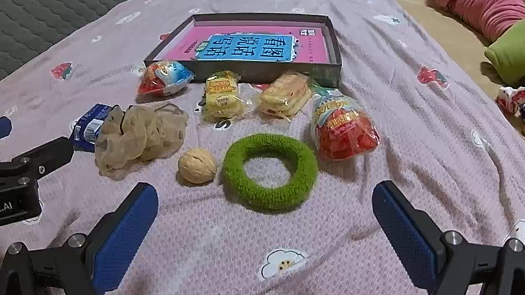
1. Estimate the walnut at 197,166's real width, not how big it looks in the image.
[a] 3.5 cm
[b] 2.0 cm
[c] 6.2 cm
a
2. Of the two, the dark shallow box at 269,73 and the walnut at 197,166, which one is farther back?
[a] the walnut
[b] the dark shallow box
b
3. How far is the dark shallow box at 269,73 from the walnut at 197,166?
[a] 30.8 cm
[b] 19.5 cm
b
